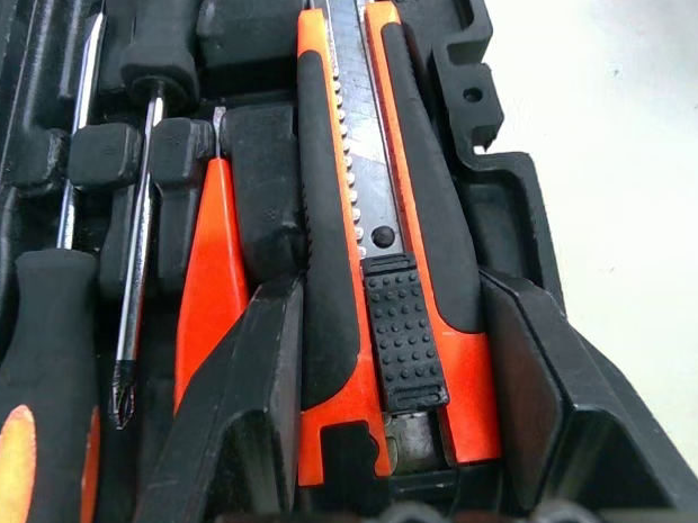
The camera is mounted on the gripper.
In this photo, of the point at (108, 102) and the point at (663, 295), the one closer to the camera is the point at (663, 295).
The utility knife at (381, 249) lies at roughly 10.2 cm from the camera.
The straight-line distance between the point at (372, 400) and the utility knife at (381, 249) is 3.4 cm.
The segment joining the point at (108, 102) and the point at (482, 117) has a length of 10.6 cm.
The range from the camera to the point at (223, 407) is 6.2 cm.
In the real scene, the point at (223, 407) and the point at (367, 369) are separated by 3.3 cm, point to point.
The camera is separated from the point at (367, 369) by 8.7 cm.
The depth at the point at (502, 381) is 8.2 cm.
